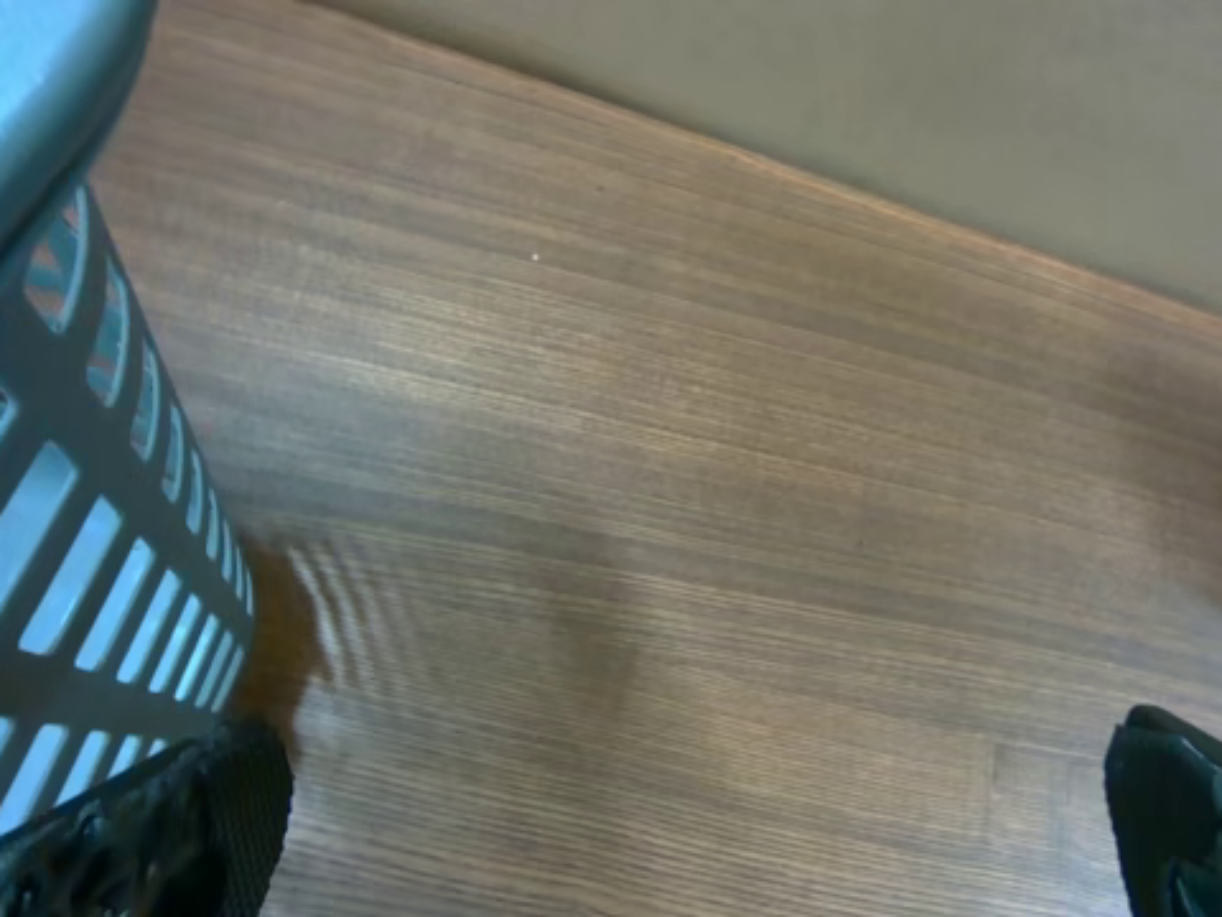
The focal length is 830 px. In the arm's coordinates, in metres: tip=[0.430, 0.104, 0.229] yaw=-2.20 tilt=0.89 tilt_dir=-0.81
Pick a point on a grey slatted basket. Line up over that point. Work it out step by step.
Grey slatted basket: at (70, 584)
Going straight down, the gripper lands at: (557, 801)
Error right in the image ≈ -0.098 m
Error up in the image ≈ 0.030 m
Image right, in the arm's axes = (cos(yaw), sin(yaw)) = (cos(-2.20), sin(-2.20)) = (-0.589, -0.808)
Image up, in the arm's axes = (-sin(yaw), cos(yaw)) = (0.808, -0.589)
Move = error right × image right + error up × image up = -0.098 × (-0.589, -0.808) + 0.030 × (0.808, -0.589) = (0.082, 0.062) m
New position = tip + move = (0.430, 0.104) + (0.082, 0.062) = (0.512, 0.166) m
Distance to move = √(0.082² + 0.062²) = 0.103 m
Lined up before moving (within 0.02 m)? 0.103 ≥ 0.02, so no
